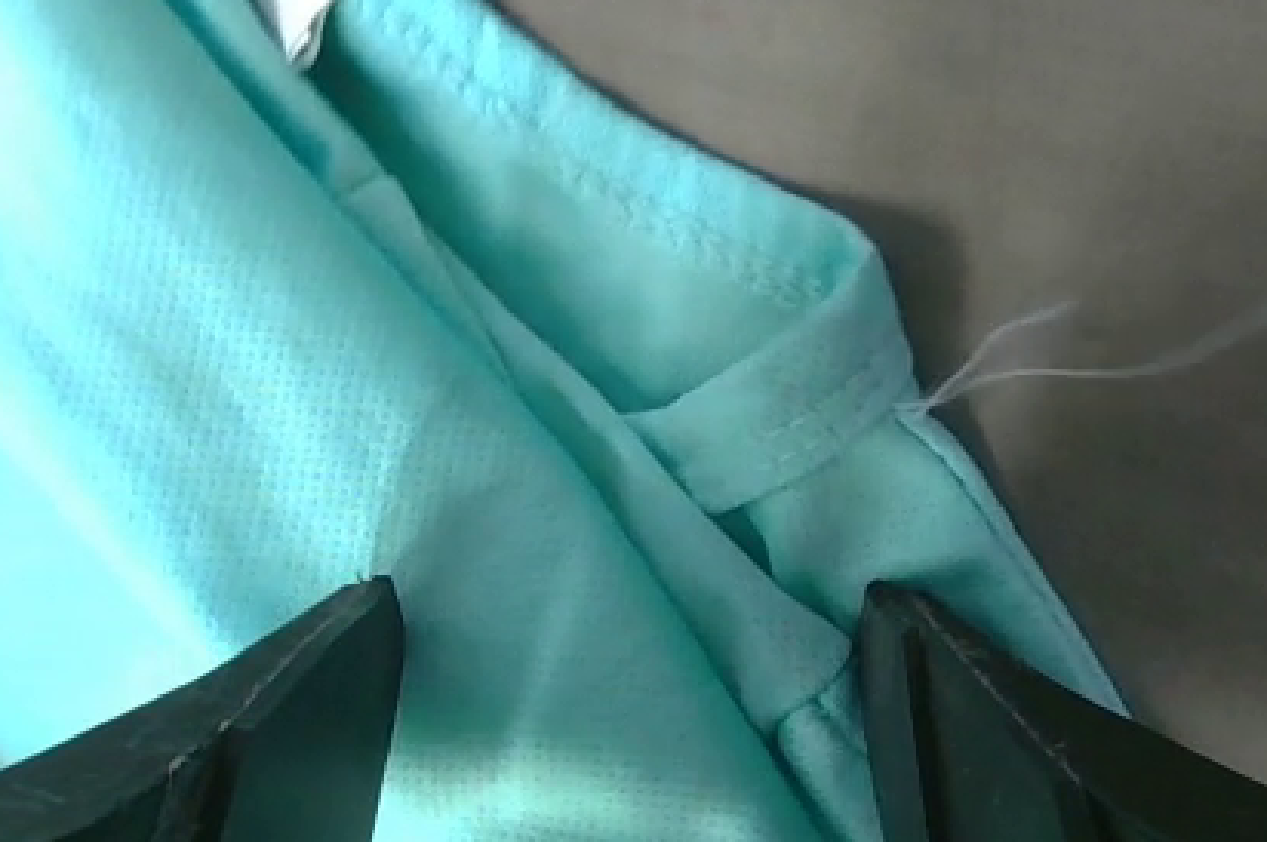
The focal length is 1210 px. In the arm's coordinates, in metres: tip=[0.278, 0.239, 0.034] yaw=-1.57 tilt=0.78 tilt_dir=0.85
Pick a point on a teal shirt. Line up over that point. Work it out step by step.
Teal shirt: at (189, 333)
Where the gripper would land: (631, 616)
Error right in the image ≈ -0.051 m
Error up in the image ≈ 0.032 m
Image right, in the arm's axes = (cos(yaw), sin(yaw)) = (cos(-1.57), sin(-1.57)) = (0.001, -1.000)
Image up, in the arm's axes = (-sin(yaw), cos(yaw)) = (1.000, 0.001)
Move = error right * image right + error up * image up = -0.051 * (0.001, -1.000) + 0.032 * (1.000, 0.001) = (0.032, 0.051) m
Target = tip + move = (0.278, 0.239) + (0.032, 0.051) = (0.310, 0.290) m
Length of the move = sqrt(0.032^2 + 0.051^2) = 0.060 m
Already lined up (within 0.02 m)? 0.060 >= 0.02, so no
